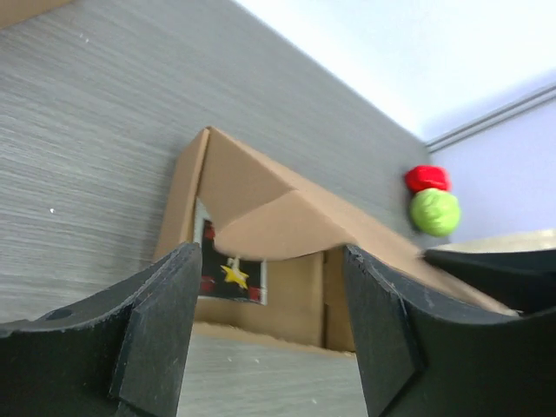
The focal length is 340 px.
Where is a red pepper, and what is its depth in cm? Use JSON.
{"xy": [423, 177], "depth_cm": 72.3}
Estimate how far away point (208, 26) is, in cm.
48.6
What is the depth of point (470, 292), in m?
0.258
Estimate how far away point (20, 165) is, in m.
0.271
